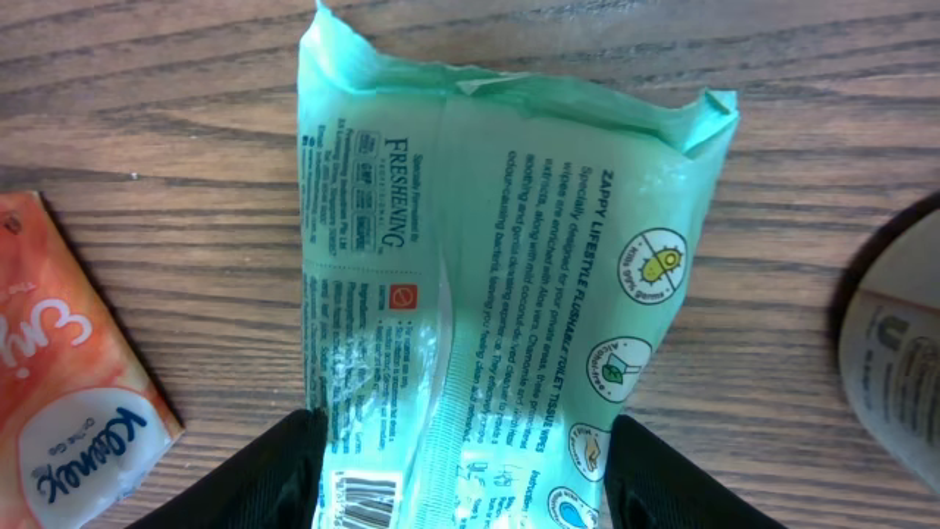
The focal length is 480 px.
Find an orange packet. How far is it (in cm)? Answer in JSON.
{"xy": [90, 425], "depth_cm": 11.3}
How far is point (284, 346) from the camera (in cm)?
12.3
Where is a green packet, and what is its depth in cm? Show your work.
Position in the image: (507, 190)
Endpoints: (303, 263), (661, 338)
Apparent size = sqrt((661 - 303)^2 + (338 - 263)^2) = 366 px
Physical size: about 6.7 cm
Distance from the camera = focal length * physical size / apparent size = 480 * 6.7 / 366 = 8.8 cm
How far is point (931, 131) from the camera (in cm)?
9.2
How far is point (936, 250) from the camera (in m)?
0.083
